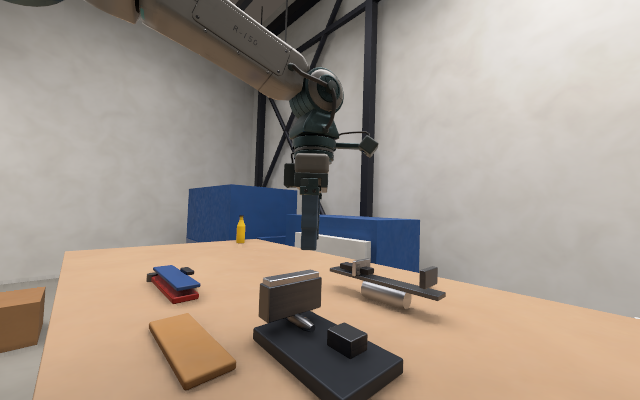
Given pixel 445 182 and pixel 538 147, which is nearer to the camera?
pixel 538 147

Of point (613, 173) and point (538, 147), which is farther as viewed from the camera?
point (538, 147)

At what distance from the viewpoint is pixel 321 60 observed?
12.579 feet

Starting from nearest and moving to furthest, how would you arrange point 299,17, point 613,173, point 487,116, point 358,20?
point 613,173, point 487,116, point 358,20, point 299,17

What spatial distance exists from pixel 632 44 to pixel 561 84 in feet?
1.215

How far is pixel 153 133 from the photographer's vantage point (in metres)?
4.052

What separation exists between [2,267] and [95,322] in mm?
4193

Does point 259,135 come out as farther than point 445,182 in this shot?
Yes

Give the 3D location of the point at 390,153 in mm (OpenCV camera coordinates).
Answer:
(811, -535, 2907)

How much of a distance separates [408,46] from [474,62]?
78.8cm

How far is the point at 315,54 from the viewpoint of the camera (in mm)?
3776

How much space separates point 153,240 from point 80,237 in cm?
86.0

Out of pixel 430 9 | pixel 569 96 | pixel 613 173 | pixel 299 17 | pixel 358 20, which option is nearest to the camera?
pixel 613 173

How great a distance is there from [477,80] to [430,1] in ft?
3.584

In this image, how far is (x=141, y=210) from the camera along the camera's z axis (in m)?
3.938

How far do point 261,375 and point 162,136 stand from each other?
471.4 cm

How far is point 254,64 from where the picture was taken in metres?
0.330

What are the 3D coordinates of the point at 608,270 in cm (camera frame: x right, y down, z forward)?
(192.4, 47.0, 168.4)

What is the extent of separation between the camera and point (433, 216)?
8.280ft

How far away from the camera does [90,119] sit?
11.588ft

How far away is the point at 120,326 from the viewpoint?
48.1cm

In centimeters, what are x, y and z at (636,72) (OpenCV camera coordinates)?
(205.5, -82.8, 164.0)

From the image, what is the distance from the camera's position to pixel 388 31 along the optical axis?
3006 mm
